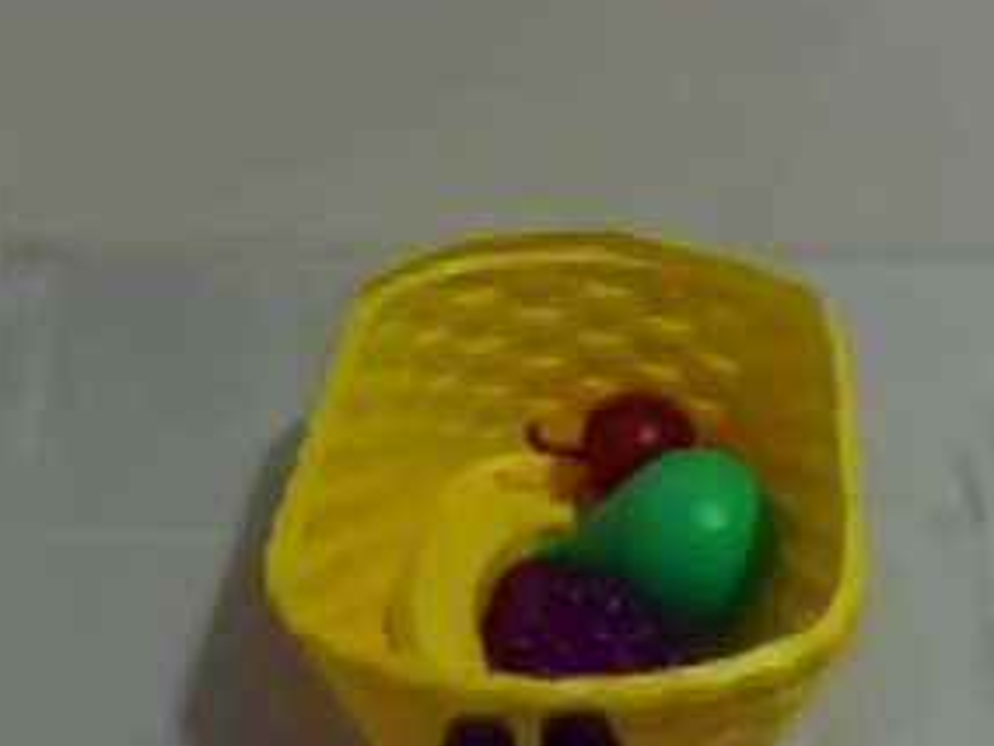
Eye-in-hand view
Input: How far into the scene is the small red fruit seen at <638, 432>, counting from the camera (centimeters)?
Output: The camera is 56.1 cm from the small red fruit seen at <638, 432>.
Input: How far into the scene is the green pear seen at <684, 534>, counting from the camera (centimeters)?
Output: The camera is 48.8 cm from the green pear seen at <684, 534>.
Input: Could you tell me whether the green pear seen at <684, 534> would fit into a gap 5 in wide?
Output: Yes
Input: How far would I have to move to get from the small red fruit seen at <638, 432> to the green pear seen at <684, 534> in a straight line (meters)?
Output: About 0.081 m apart.
